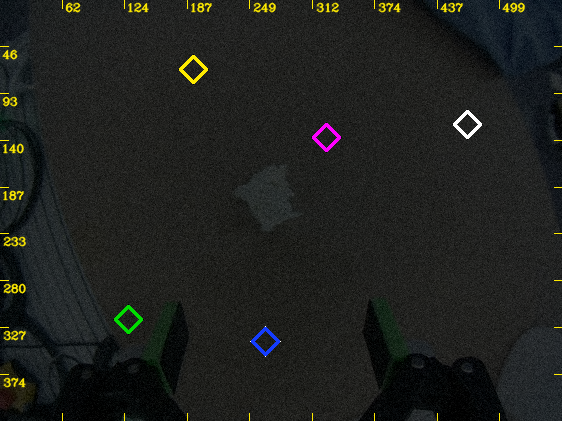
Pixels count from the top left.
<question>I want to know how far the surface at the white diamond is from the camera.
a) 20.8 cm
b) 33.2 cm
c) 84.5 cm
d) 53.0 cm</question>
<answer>b)</answer>
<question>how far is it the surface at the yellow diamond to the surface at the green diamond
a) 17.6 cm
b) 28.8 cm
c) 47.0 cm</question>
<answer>b)</answer>
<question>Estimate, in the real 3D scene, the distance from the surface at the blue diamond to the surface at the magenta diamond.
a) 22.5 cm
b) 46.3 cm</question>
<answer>a)</answer>
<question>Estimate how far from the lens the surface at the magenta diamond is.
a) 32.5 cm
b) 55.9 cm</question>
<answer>a)</answer>
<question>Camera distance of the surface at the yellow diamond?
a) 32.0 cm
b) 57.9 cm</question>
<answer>a)</answer>
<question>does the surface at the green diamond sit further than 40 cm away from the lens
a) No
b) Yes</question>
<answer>a)</answer>
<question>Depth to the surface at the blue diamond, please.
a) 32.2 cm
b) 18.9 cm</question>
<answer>a)</answer>
